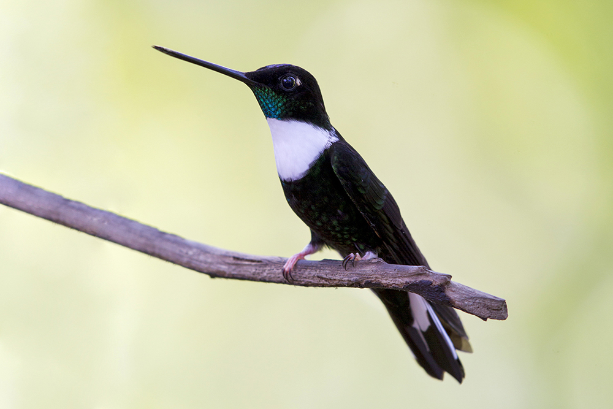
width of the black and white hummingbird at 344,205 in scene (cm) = 3.8
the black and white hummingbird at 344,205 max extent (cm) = 13.1
